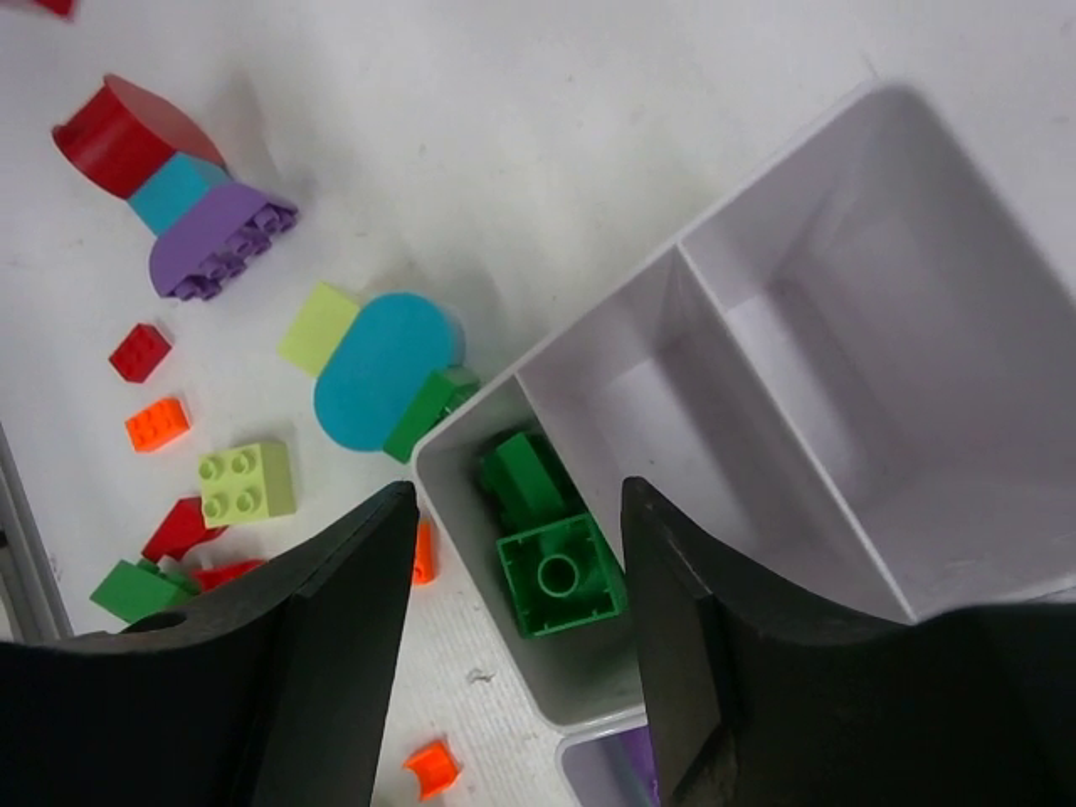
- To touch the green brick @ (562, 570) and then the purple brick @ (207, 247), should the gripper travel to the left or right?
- left
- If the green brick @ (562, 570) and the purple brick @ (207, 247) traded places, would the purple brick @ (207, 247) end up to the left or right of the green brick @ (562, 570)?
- right
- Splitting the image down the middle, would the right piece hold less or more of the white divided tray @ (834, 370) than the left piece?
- more
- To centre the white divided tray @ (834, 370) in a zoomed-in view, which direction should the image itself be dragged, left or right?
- left
